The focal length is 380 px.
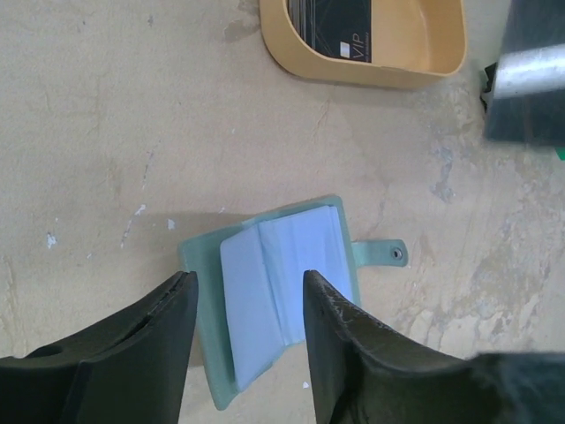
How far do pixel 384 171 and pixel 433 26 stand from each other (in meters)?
0.151

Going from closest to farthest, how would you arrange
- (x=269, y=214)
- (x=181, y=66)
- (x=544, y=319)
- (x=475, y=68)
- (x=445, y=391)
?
(x=445, y=391) → (x=181, y=66) → (x=269, y=214) → (x=475, y=68) → (x=544, y=319)

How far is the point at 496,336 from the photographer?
418mm

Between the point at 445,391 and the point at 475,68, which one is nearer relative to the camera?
the point at 445,391

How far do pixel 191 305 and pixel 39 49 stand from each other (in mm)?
191

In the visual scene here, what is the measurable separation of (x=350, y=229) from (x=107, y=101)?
8.19 inches

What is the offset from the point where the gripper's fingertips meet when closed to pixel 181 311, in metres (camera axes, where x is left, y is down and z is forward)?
(0.018, 0.004, -0.032)

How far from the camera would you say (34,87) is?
8.50 inches

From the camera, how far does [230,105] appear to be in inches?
10.88

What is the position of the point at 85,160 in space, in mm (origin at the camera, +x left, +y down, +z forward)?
(121, -32, 227)

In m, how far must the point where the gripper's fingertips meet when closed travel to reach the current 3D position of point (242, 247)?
0.114

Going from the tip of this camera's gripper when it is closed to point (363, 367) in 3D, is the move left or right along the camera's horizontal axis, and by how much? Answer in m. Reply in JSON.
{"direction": "right", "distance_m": 0.026}

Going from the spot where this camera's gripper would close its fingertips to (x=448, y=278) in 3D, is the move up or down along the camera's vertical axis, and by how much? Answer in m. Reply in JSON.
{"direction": "down", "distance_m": 0.040}

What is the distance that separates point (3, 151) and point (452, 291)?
39.0 cm

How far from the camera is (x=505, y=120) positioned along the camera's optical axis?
5.68 inches

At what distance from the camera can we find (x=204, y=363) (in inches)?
9.46

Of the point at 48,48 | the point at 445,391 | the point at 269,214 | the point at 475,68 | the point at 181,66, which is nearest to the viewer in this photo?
the point at 445,391

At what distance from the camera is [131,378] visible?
74 millimetres

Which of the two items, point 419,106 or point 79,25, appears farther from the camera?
point 419,106

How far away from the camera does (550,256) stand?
476 mm

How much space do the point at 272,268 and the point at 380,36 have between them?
23.1 cm

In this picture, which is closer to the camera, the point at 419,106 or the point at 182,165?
the point at 182,165

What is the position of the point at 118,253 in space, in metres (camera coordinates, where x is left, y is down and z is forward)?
(0.103, 0.026, 0.235)

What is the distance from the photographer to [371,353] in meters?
0.070

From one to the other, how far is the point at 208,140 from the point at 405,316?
0.238 meters

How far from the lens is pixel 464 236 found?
39.7 centimetres

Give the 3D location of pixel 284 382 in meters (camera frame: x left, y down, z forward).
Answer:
(-0.002, 0.130, 0.288)
